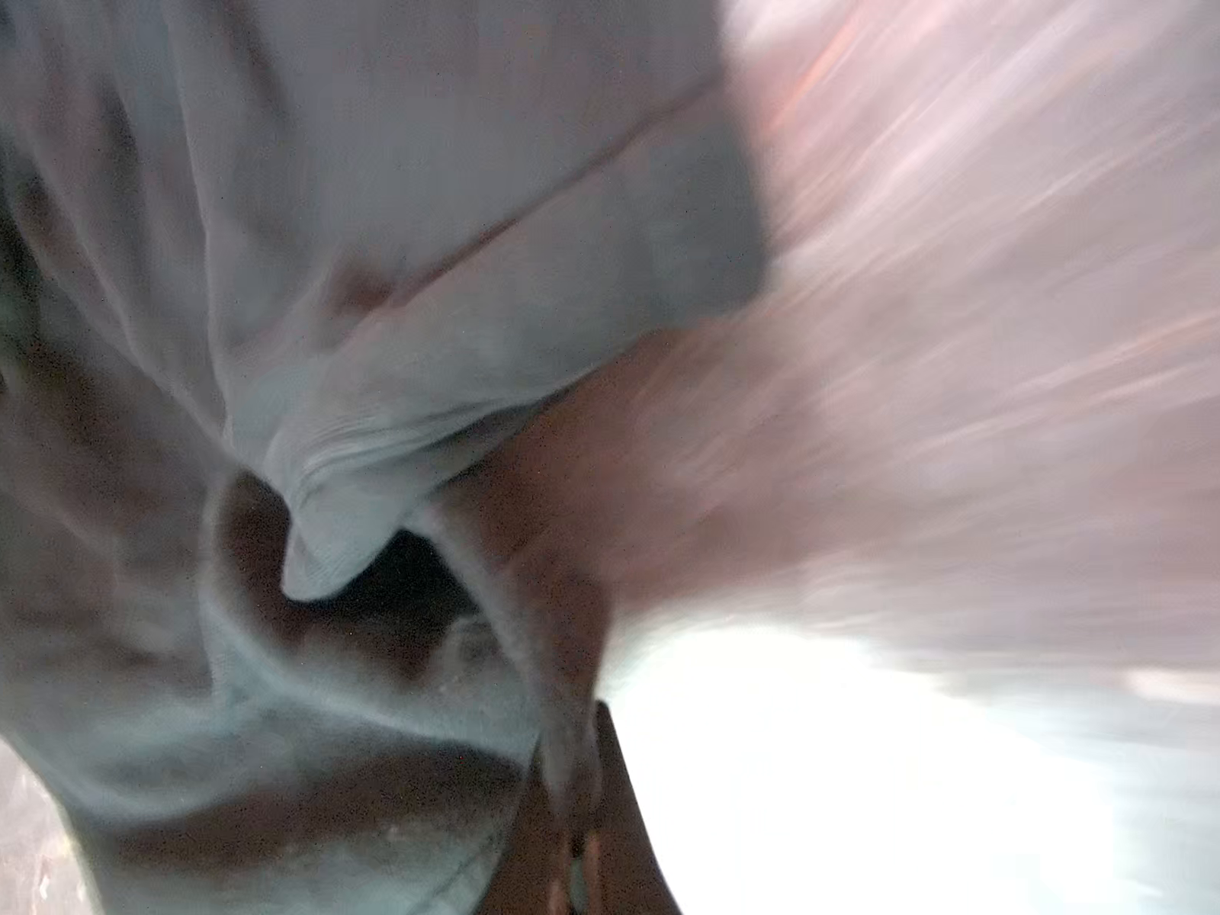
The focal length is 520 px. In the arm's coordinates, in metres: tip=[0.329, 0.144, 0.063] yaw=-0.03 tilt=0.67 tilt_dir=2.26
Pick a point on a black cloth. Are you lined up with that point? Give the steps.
Black cloth: pixel (309, 226)
Spot straight below the gripper: (655, 639)
Error right in the picture ≈ -0.091 m
Error up in the picture ≈ 0.112 m
Picture right, in the arm's axes = (cos(yaw), sin(yaw)) = (cos(-0.03), sin(-0.03)) = (1.000, -0.030)
Picture up, in the arm's axes = (-sin(yaw), cos(yaw)) = (0.030, 1.000)
Move = error right × picture right + error up × picture up = -0.091 × (1.000, -0.030) + 0.112 × (0.030, 1.000) = (-0.088, 0.115) m
Target = tip + move = (0.329, 0.144) + (-0.088, 0.115) = (0.241, 0.259) m
Distance to move = √((-0.088)² + 0.115²) = 0.145 m
Lined up (within 0.02 m)? 0.145 ≥ 0.02, so no
